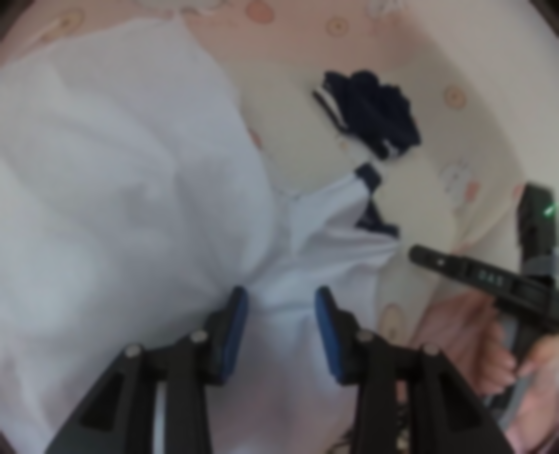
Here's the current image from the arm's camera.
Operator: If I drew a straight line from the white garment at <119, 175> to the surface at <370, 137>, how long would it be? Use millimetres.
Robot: About 304 millimetres
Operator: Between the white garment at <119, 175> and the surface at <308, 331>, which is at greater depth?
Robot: The surface at <308, 331>
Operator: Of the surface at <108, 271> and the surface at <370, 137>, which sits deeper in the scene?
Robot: The surface at <370, 137>
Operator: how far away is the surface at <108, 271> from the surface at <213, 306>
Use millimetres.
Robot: About 63 millimetres
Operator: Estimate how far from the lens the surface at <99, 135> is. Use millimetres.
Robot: About 111 millimetres
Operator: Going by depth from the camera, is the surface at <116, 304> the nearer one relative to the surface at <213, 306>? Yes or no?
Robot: Yes
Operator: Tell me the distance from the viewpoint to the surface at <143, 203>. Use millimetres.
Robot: About 111 millimetres
